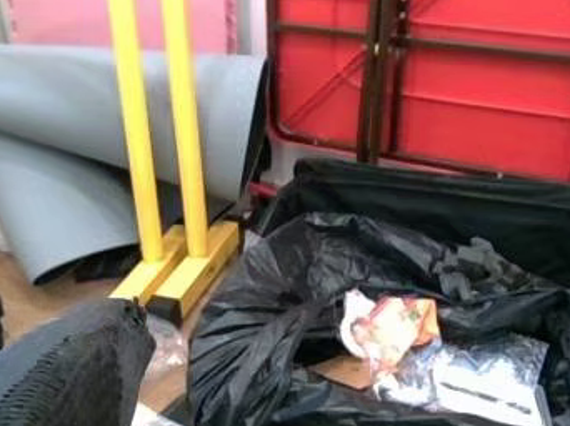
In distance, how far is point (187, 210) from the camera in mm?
1198

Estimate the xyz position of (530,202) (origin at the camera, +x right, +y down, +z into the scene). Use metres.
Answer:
(0.326, -0.014, 0.902)

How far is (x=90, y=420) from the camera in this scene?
3.14 inches

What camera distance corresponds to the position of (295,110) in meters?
1.306

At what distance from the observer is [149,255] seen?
1.215 m

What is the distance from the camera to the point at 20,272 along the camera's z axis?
4.295ft

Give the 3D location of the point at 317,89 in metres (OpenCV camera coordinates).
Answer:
(0.060, -0.228, 1.268)

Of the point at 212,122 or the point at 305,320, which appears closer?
the point at 305,320

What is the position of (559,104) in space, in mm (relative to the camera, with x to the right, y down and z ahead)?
(438, -173, 1091)

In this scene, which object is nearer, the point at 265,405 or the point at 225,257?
the point at 265,405

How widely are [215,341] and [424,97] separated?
24.79 inches

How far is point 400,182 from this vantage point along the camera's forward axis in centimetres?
95.5

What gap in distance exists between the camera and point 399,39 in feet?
3.764

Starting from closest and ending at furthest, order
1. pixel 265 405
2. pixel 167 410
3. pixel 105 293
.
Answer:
1. pixel 265 405
2. pixel 167 410
3. pixel 105 293

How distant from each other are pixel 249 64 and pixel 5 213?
19.92 inches

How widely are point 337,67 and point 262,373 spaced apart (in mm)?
674

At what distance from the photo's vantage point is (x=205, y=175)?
120.3 cm

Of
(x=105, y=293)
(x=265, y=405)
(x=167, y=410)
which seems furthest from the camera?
(x=105, y=293)

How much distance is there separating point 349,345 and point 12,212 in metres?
0.679

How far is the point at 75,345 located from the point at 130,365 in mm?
17

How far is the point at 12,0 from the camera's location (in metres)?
1.474

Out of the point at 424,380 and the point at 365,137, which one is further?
the point at 365,137

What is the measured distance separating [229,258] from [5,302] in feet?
1.361
